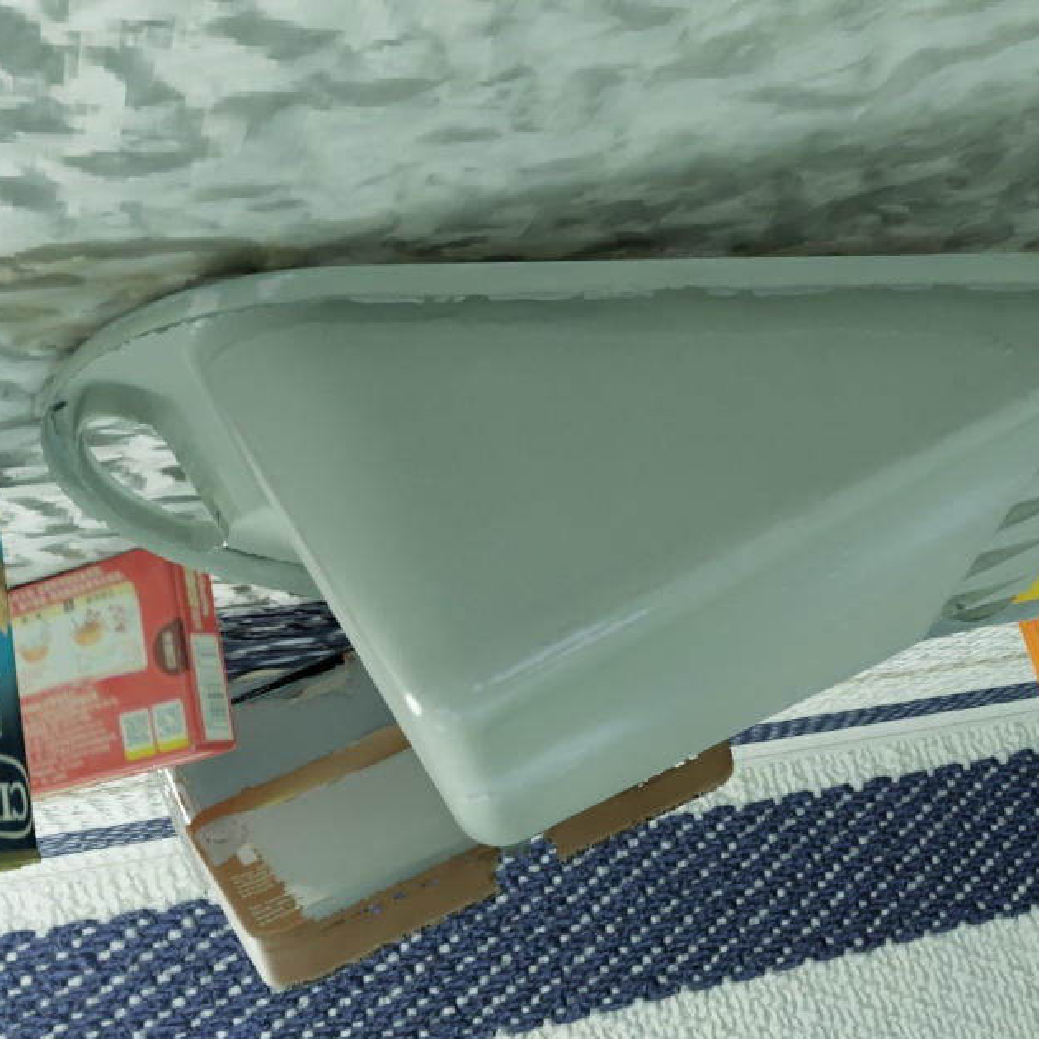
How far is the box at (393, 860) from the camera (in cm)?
60.6
